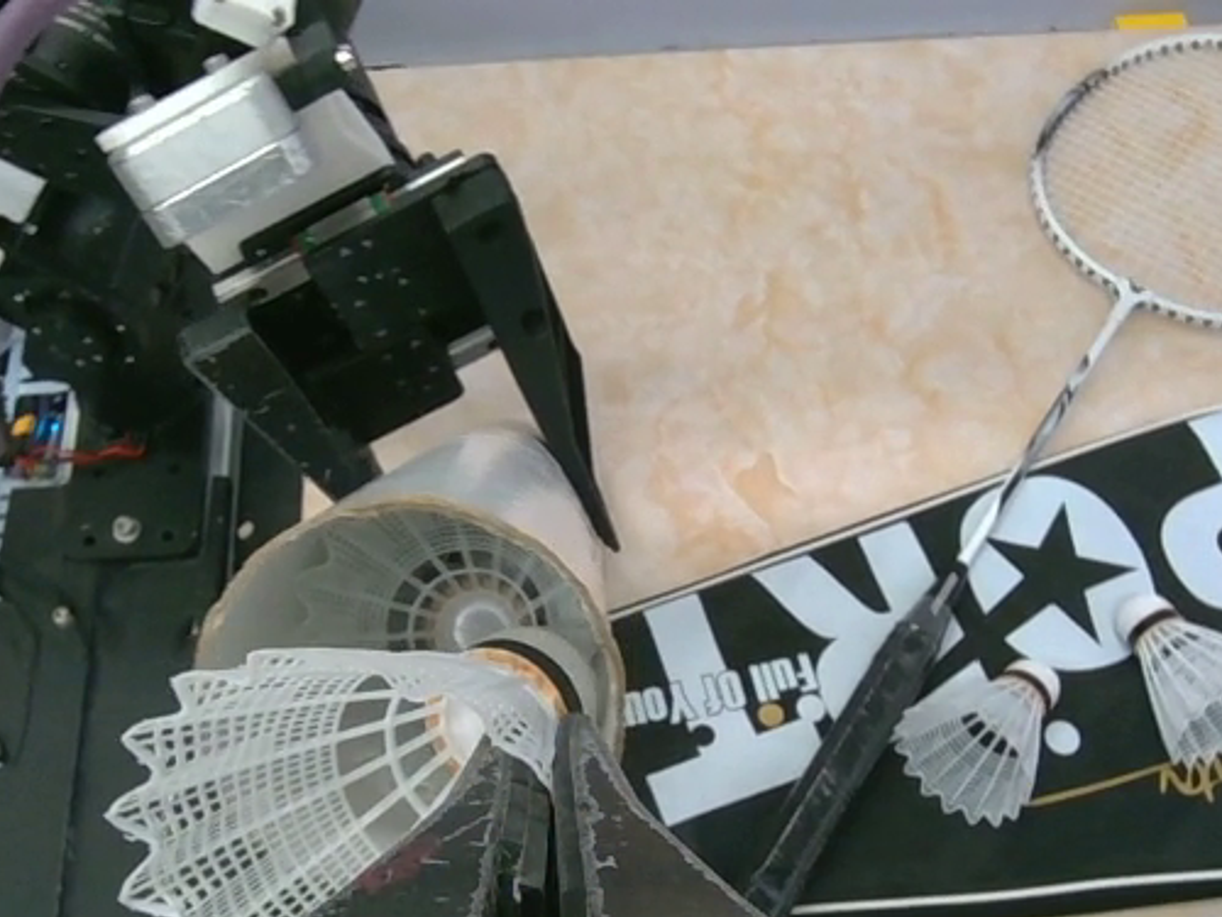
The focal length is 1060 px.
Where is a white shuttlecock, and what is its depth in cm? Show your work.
Position in the image: (969, 732)
Edge pixels: (902, 714), (1041, 753)
Apparent size = sqrt((1041 - 902)^2 + (753 - 714)^2) = 144 px
Real size: about 6.8 cm
Distance from the camera = focal length * real size / apparent size = 1060 * 6.8 / 144 = 50.1 cm
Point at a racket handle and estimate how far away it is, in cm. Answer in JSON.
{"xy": [898, 671], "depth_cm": 48.9}
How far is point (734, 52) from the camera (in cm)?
68.7
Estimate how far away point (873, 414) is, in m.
0.578
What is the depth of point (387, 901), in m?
0.084
